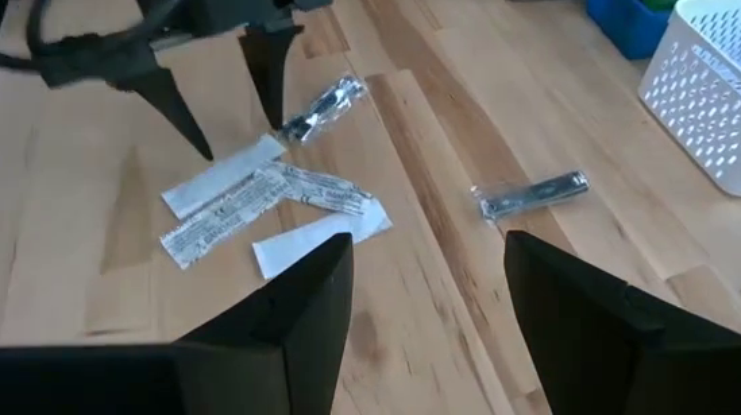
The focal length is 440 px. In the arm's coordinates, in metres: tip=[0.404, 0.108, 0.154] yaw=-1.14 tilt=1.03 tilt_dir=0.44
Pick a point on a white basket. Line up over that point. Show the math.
White basket: at (729, 84)
Going straight down, the gripper lands at: (417, 394)
Error right in the picture ~ 0.218 m
Error up in the picture ~ 0.180 m
Picture right, in the arm's axes = (cos(yaw), sin(yaw)) = (cos(-1.14), sin(-1.14)) = (0.418, -0.909)
Picture up, in the arm's axes = (-sin(yaw), cos(yaw)) = (0.909, 0.418)
Move = error right * picture right + error up * picture up = 0.218 * (0.418, -0.909) + 0.180 * (0.909, 0.418) = (0.255, -0.123) m
Target = tip + move = (0.404, 0.108) + (0.255, -0.123) = (0.659, -0.015) m
Distance to move = sqrt(0.255**2 + (-0.123)**2) = 0.283 m
Lined up before the move (within 0.02 m)? 0.283 >= 0.02, so no
